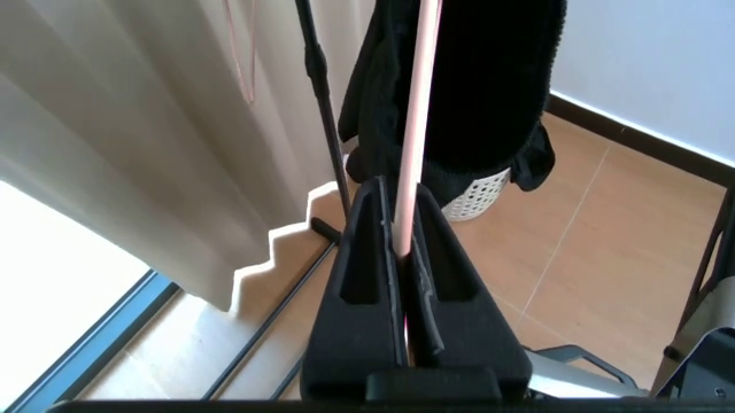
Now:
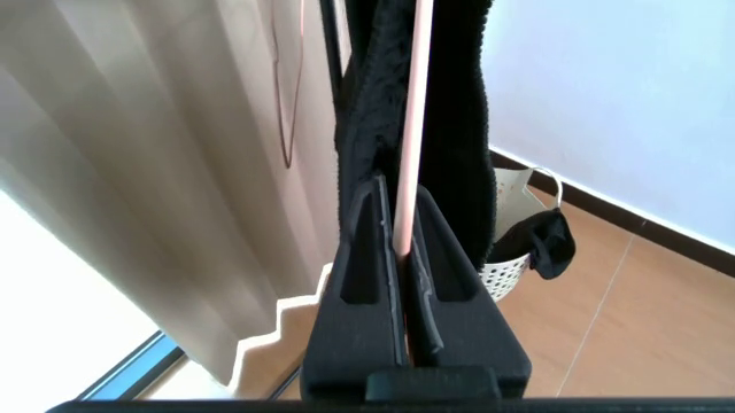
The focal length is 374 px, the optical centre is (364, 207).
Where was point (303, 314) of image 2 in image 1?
[295, 242]
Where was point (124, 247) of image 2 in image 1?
[102, 195]
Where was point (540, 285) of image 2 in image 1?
[520, 197]
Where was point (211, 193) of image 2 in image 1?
[183, 131]
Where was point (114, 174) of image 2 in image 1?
[74, 121]
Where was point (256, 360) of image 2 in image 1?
[253, 287]
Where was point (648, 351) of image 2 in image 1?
[616, 251]
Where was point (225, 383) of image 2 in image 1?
[225, 309]
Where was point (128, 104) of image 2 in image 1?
[71, 41]
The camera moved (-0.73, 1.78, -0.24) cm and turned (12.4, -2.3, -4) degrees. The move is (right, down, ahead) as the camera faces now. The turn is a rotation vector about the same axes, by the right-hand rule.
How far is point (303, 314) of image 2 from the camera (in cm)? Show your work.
Same point in image 1: (295, 242)
Lens distortion: small
Corrected for the turn = (295, 242) rotated by (-12.4, 2.3, 4) degrees = (303, 321)
Parallax in y = 321 - 314 = 7 px, too small to triangulate
Depth by eye ≈ 128.0 cm
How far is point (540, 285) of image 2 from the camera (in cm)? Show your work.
Same point in image 1: (520, 197)
Lens distortion: small
Corrected for the turn = (520, 197) rotated by (-12.4, 2.3, 4) degrees = (539, 291)
Parallax in y = 291 - 285 = 6 px, too small to triangulate
Depth by eye ≈ 130.0 cm
